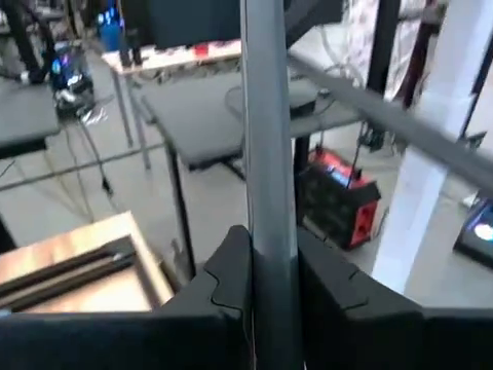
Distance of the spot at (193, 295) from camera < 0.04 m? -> No.
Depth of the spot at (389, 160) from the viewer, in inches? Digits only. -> 102.3
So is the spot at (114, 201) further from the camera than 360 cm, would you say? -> No.
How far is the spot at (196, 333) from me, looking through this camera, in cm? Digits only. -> 3.4
